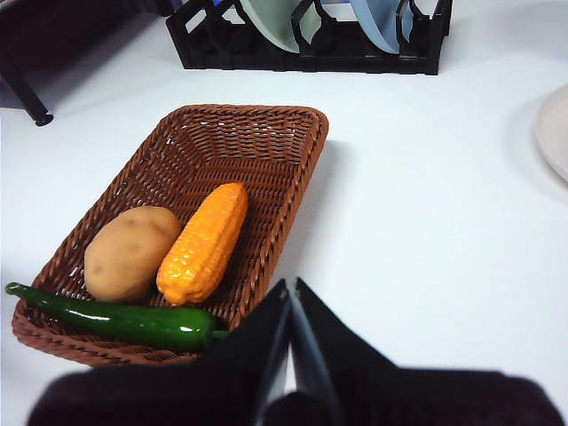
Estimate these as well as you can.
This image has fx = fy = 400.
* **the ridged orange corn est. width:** 4.4 centimeters
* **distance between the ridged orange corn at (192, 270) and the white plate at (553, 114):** 39.0 centimeters
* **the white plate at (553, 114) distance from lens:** 41.4 centimeters
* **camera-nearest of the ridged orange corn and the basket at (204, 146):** the ridged orange corn
